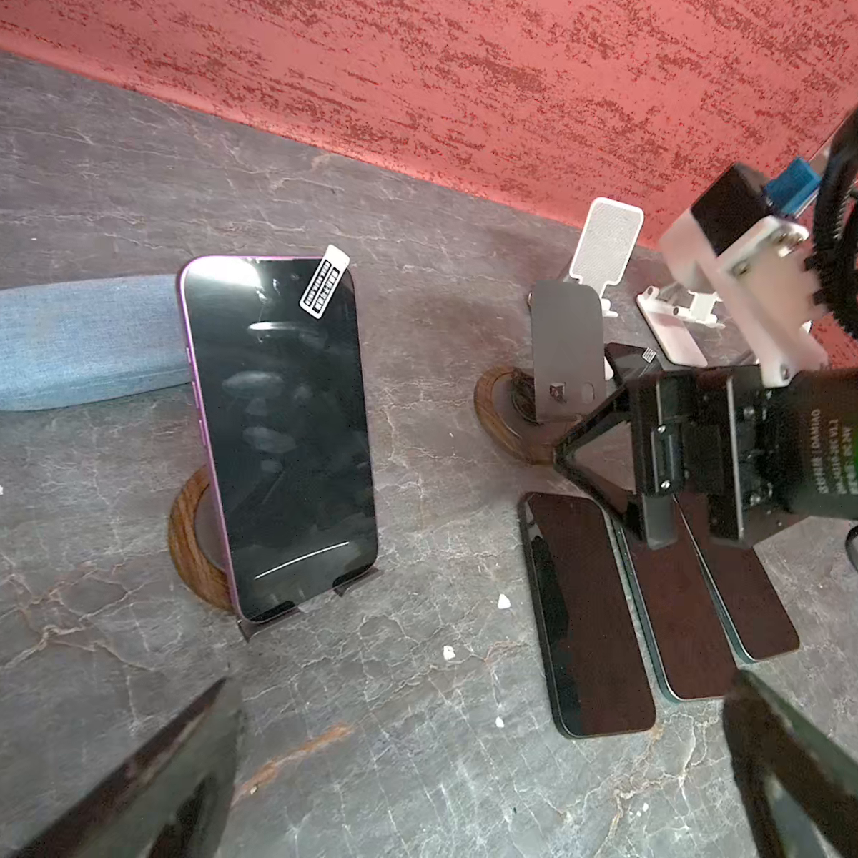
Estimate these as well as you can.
Input: how long is the thing, the purple phone located at (278, 439)
Give it in centimetres. Digits only.
Output: 14.5
Input: The purple phone located at (278, 439) width? Give it in centimetres. Digits only.
Output: 7.0
Input: Looking at this photo, what's the depth of the purple phone located at (278, 439)? Give it in centimetres. Digits only.
Output: 20.8
